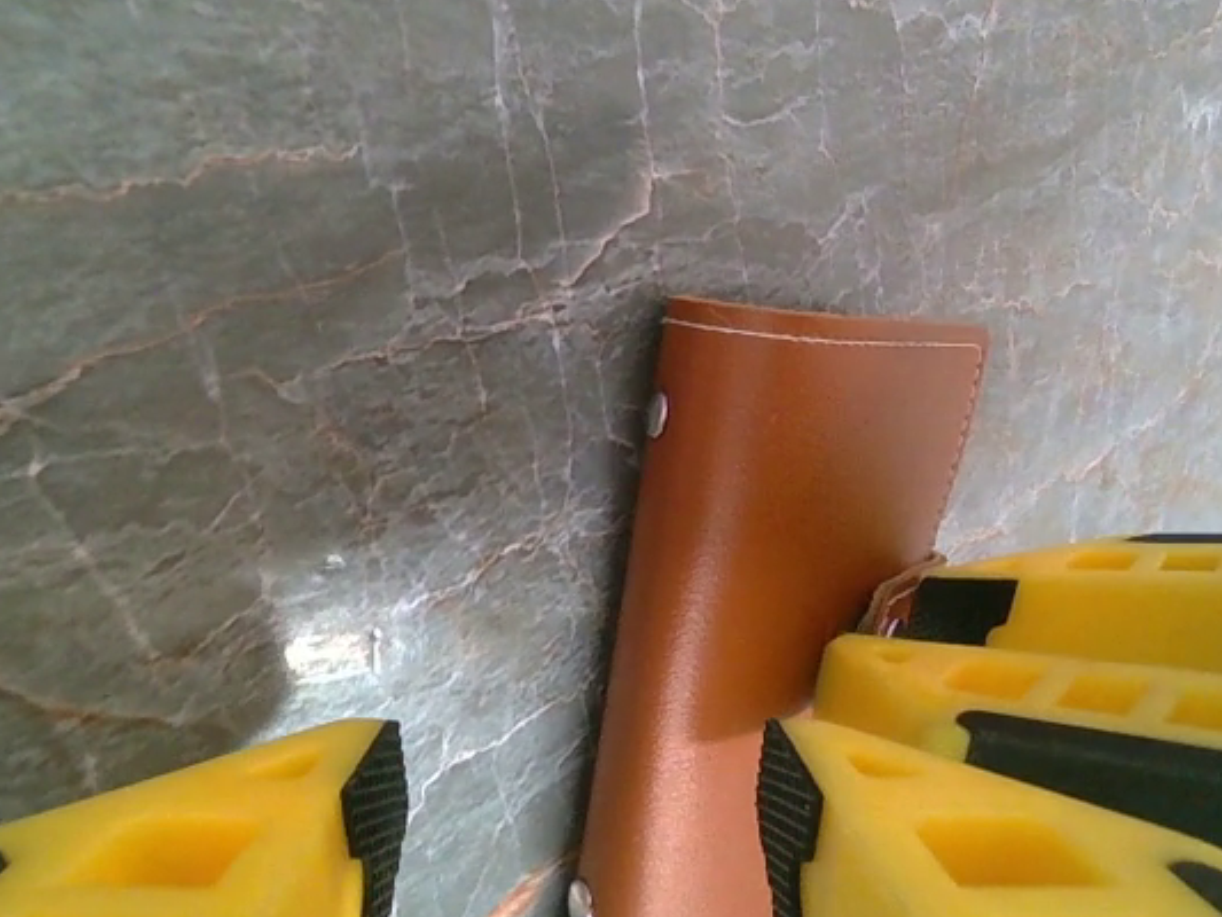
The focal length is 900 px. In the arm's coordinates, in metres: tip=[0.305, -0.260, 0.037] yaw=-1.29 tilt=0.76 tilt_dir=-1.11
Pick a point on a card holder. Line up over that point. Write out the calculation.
Card holder: at (787, 539)
Where the gripper would land: (439, 660)
Offset right in the image ≈ 0.047 m
Offset up in the image ≈ 0.007 m
Image right, in the arm's axes = (cos(yaw), sin(yaw)) = (cos(-1.29), sin(-1.29)) = (0.277, -0.961)
Image up, in the arm's axes = (-sin(yaw), cos(yaw)) = (0.961, 0.277)
Move = offset right * image right + offset up * image up = 0.047 * (0.277, -0.961) + 0.007 * (0.961, 0.277) = (0.020, -0.043) m
Goal = tip + move = (0.305, -0.260) + (0.020, -0.043) = (0.325, -0.303) m
Length of the move = sqrt(0.020^2 + (-0.043)^2) = 0.047 m
Lined up already (within 0.02 m)? 0.047 >= 0.02, so no
